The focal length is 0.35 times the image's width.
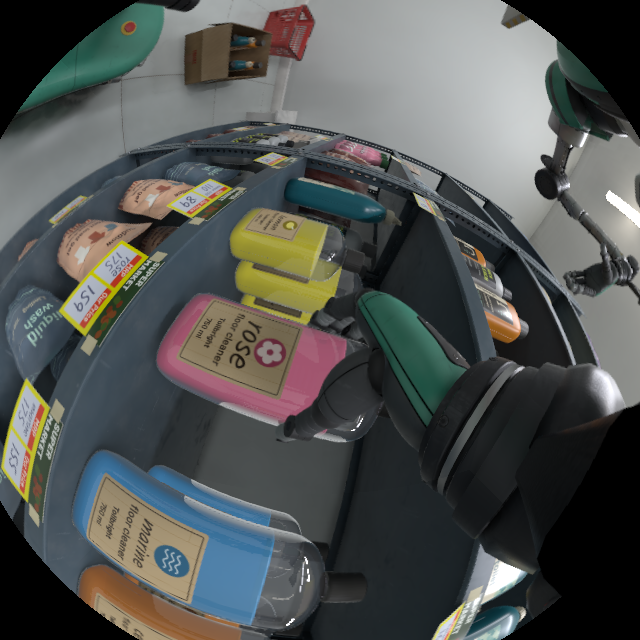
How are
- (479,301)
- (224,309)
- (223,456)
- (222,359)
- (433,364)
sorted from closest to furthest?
1. (433,364)
2. (222,359)
3. (224,309)
4. (479,301)
5. (223,456)

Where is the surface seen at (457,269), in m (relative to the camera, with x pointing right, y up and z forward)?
(0.180, 0.066, 0.247)

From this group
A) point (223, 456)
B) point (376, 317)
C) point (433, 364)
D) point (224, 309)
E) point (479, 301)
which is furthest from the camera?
point (223, 456)

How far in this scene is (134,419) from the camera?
0.14 m

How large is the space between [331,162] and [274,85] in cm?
165.6

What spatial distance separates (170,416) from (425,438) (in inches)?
11.12

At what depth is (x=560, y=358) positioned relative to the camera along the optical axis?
0.851ft

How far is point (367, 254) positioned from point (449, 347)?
0.44 meters

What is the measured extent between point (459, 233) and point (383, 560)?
43.93 inches

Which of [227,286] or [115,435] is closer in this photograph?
[115,435]

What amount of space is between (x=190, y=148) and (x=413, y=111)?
5.351ft

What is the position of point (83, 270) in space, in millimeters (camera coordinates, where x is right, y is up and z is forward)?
(-346, 72, 184)

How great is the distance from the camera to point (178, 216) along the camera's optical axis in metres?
0.52

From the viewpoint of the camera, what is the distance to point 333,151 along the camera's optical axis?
0.71m

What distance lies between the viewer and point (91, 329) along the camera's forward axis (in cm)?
10.4

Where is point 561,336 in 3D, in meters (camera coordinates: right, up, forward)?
(0.497, -0.034, 0.258)

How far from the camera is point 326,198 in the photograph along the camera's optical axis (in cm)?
38.8

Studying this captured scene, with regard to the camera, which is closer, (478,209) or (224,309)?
(224,309)

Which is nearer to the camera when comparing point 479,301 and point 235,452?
point 479,301

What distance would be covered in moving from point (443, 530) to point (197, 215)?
41.7 centimetres

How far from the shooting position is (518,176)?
106.1cm

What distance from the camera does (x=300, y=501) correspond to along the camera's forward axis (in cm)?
33.9

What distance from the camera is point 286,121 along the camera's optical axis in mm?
1122
